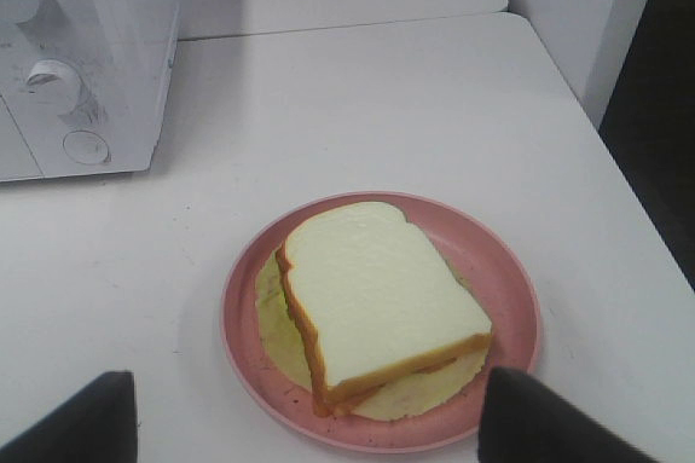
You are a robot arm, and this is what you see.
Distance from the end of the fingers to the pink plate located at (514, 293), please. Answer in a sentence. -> From the end effector fingertips to the pink plate located at (514, 293) it is 32.3 cm.
